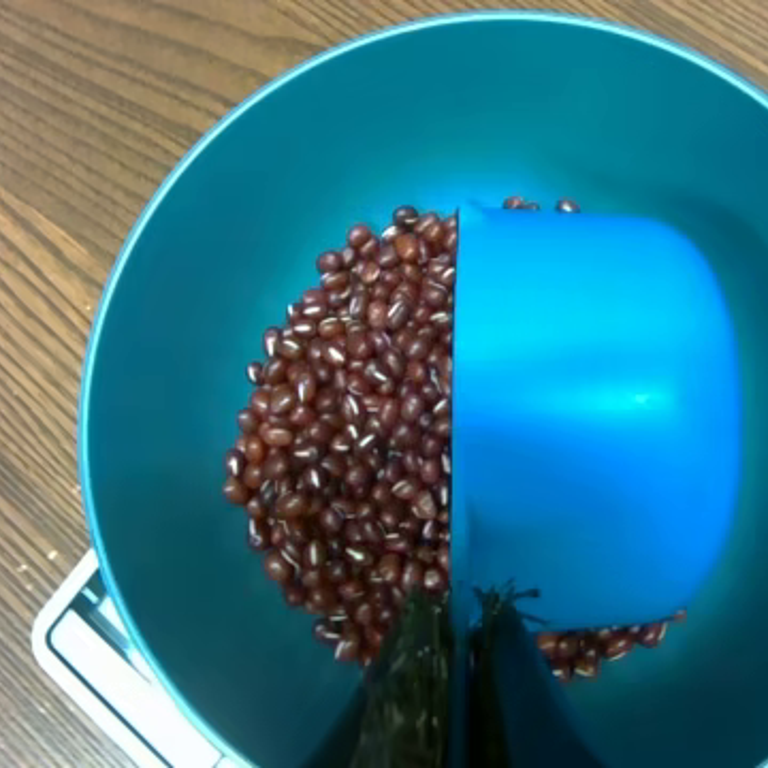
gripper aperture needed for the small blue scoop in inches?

Around 1.8 inches, I'd say.

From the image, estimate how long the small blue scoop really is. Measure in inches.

It comes to about 2.9 inches.

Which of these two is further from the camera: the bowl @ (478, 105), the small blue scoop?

Probably the bowl.

